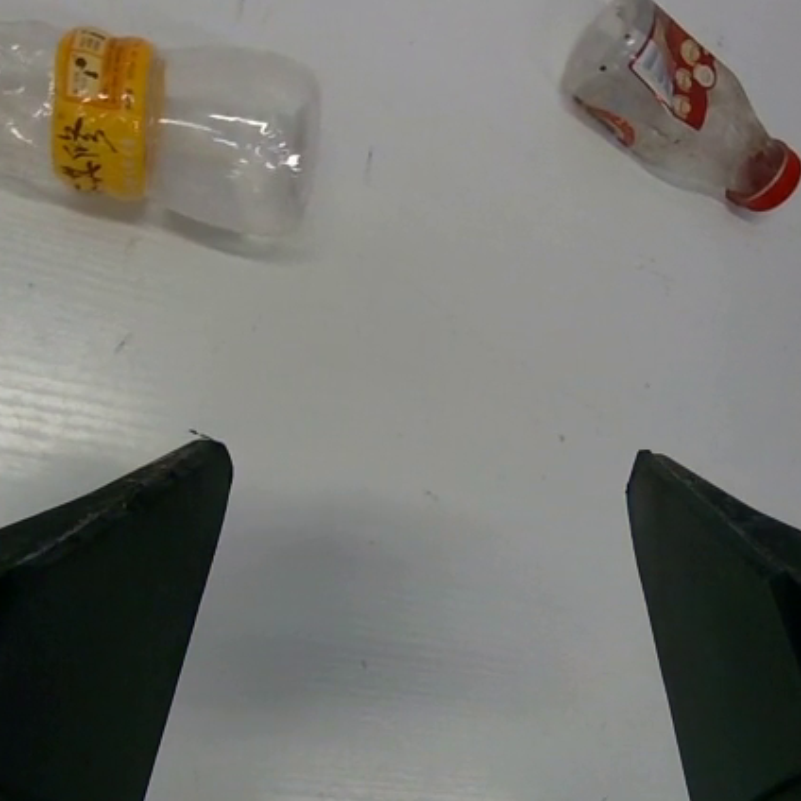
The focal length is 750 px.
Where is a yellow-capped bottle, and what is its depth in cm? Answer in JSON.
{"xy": [116, 102], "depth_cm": 23.6}
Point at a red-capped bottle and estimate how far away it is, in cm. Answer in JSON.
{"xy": [675, 93], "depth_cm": 37.4}
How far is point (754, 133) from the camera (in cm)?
40.6
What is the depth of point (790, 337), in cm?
46.1
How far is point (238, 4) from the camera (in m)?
0.318
